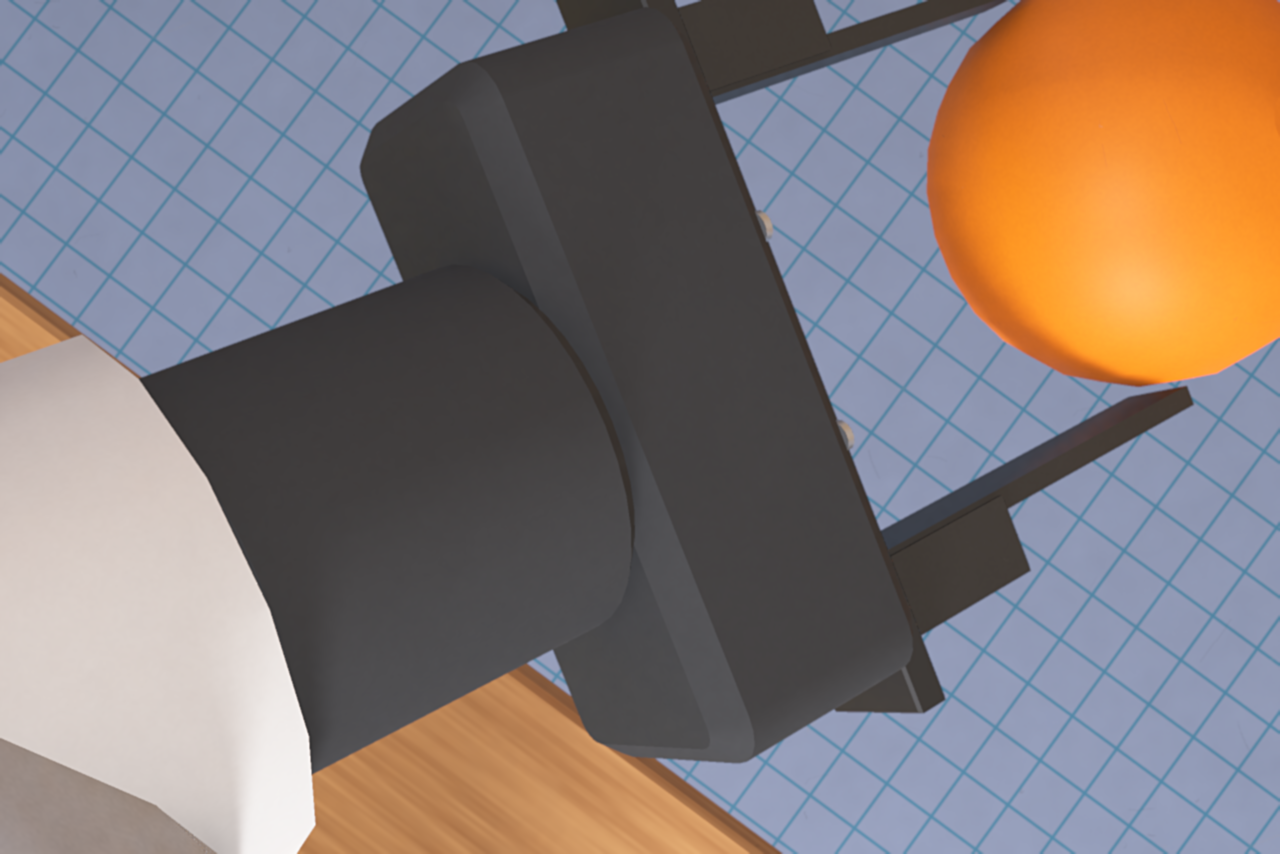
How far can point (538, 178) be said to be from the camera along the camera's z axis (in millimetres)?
243

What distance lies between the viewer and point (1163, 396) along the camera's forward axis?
32.2cm

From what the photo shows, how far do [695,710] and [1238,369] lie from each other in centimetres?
124.0

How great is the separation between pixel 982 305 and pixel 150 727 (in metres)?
0.18

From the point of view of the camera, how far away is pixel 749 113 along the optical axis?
55.39 inches

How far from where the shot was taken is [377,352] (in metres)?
0.23

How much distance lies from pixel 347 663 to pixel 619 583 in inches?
1.72

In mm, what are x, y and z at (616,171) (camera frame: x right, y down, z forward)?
(-3, -36, 249)

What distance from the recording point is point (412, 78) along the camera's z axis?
55.45 inches

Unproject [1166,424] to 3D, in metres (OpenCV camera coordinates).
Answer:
(0.414, -0.002, 1.397)

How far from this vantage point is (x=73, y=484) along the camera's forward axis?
19.8 cm

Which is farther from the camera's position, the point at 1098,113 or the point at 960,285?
the point at 960,285

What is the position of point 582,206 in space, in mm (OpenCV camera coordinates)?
(-8, -30, 246)

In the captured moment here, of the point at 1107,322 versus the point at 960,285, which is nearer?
the point at 1107,322

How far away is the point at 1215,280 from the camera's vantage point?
0.973 ft

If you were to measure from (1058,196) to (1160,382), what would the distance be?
47mm

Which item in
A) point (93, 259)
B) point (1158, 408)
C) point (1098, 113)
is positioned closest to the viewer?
point (1098, 113)

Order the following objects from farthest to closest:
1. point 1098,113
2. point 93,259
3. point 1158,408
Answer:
point 93,259, point 1158,408, point 1098,113

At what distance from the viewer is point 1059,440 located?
0.32 metres

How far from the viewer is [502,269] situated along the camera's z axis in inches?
9.83

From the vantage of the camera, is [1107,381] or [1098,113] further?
[1107,381]

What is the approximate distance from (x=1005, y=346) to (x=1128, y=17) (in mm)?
1121

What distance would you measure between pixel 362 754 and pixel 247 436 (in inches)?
10.40
